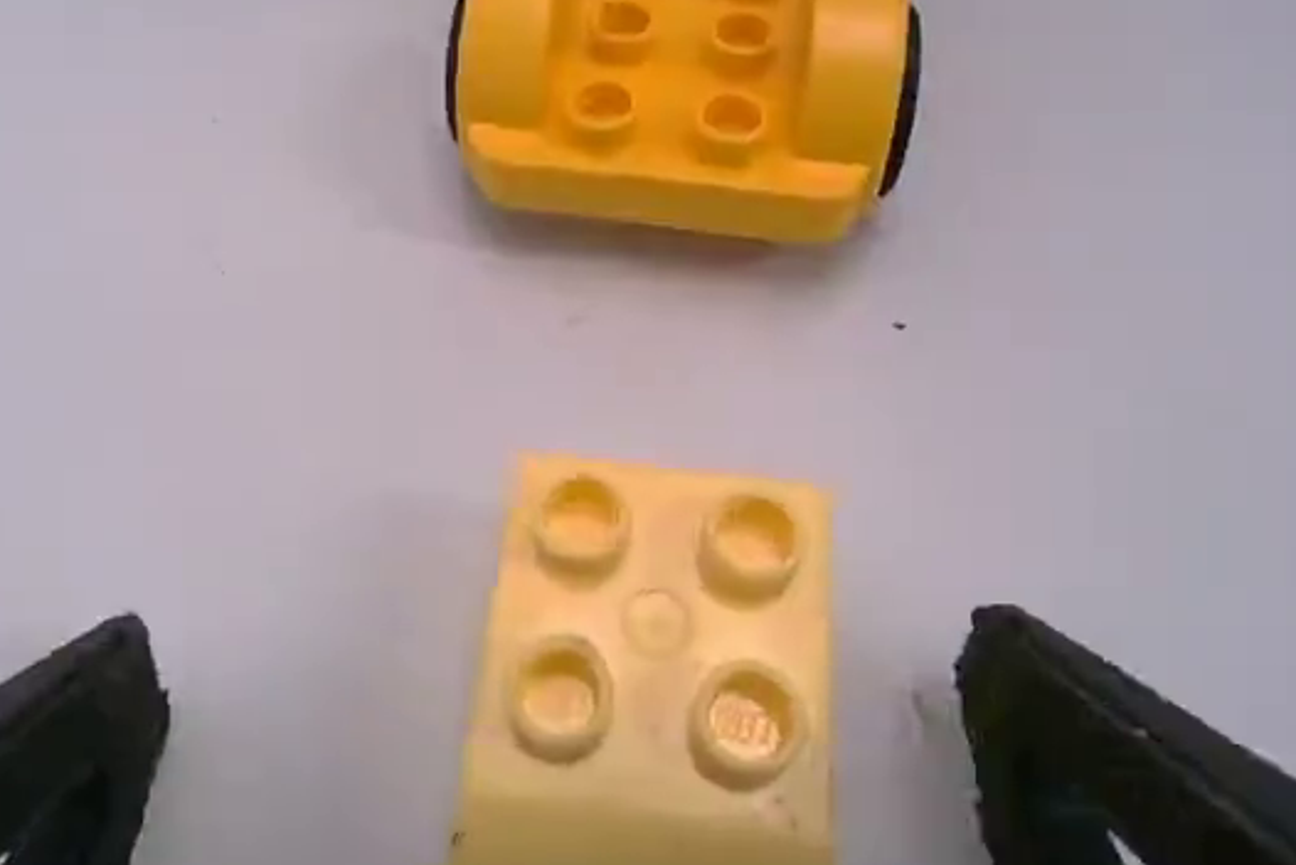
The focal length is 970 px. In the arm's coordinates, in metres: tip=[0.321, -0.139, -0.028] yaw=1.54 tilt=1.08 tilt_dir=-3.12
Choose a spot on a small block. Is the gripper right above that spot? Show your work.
Small block: at (656, 627)
Going straight down, the gripper lands at: (563, 669)
Gap right in the image ~ 0.009 m
Gap up in the image ~ 0.001 m
Image right, in the arm's axes = (cos(yaw), sin(yaw)) = (cos(1.54), sin(1.54)) = (0.031, 1.000)
Image up, in the arm's axes = (-sin(yaw), cos(yaw)) = (-1.000, 0.031)
Move = gap right * image right + gap up * image up = 0.009 * (0.031, 1.000) + 0.001 * (-1.000, 0.031) = (-0.001, 0.009) m
New position = tip + move = (0.321, -0.139) + (-0.001, 0.009) = (0.320, -0.130) m
Length of the move = sqrt((-0.001)**2 + 0.009**2) = 0.009 m
Lined up (within 0.02 m)? 0.009 < 0.02, so yes
